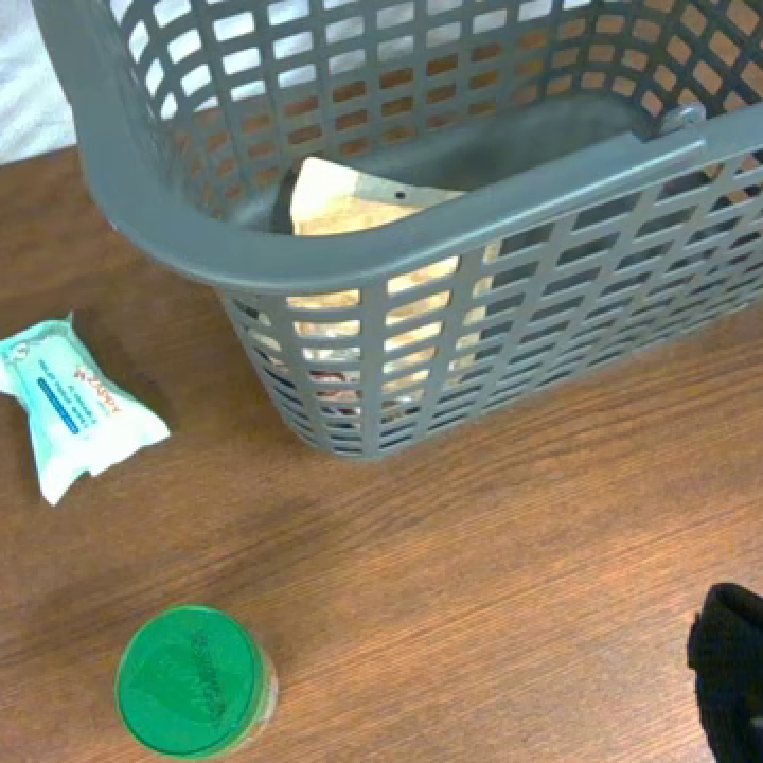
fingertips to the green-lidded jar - 75mm to the left, then 188mm down, then 156mm forward
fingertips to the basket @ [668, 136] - 92mm to the right, then 48mm up, then 144mm forward
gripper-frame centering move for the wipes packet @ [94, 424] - 172mm to the left, then 146mm down
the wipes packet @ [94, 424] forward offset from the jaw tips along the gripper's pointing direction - 312mm
